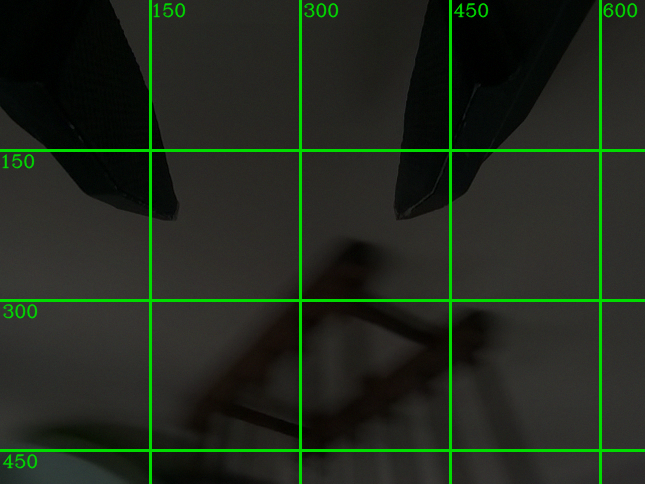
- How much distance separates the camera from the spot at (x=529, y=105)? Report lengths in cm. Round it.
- 6cm
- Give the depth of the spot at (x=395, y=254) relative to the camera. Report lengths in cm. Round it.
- 20cm
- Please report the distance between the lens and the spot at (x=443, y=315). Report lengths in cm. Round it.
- 23cm
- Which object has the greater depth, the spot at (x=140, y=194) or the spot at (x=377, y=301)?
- the spot at (x=377, y=301)
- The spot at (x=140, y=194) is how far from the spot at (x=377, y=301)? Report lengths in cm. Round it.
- 16cm
